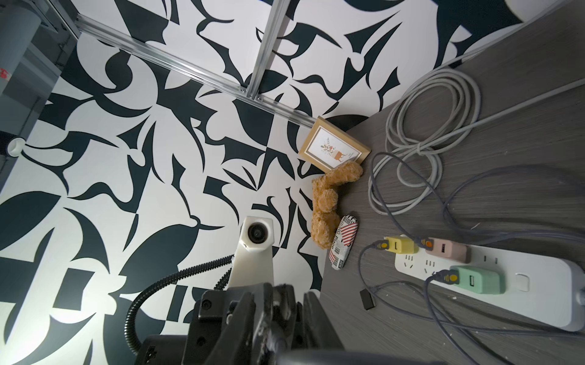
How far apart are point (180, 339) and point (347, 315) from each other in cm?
48.8

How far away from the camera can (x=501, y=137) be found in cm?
34.1

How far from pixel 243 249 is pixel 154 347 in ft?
0.41

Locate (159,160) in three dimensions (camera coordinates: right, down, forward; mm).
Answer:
(-383, -71, 643)

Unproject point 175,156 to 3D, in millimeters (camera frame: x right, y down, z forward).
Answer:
(-343, -83, 659)

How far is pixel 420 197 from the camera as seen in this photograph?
42.9 cm

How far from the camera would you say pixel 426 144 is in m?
0.44

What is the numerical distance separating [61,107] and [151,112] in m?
0.22

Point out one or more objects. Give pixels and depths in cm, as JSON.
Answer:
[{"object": "pink charger", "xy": [446, 250], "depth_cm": 30.9}, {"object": "white plastic power strip", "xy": [522, 286], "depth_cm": 26.0}, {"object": "green charger", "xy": [477, 279], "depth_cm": 26.4}, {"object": "yellow charger", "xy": [401, 245], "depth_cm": 38.0}]

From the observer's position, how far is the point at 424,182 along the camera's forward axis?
1.369ft

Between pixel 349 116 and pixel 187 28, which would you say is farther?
pixel 349 116

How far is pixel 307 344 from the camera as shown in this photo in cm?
6.4

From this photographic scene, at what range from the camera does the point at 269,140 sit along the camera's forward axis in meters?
0.78

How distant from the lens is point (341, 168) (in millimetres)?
652

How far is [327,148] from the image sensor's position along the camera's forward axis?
68.2 centimetres

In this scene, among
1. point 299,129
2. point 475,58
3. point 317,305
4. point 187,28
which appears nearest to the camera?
point 317,305

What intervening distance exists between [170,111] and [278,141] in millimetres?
378

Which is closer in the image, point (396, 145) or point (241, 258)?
point (241, 258)
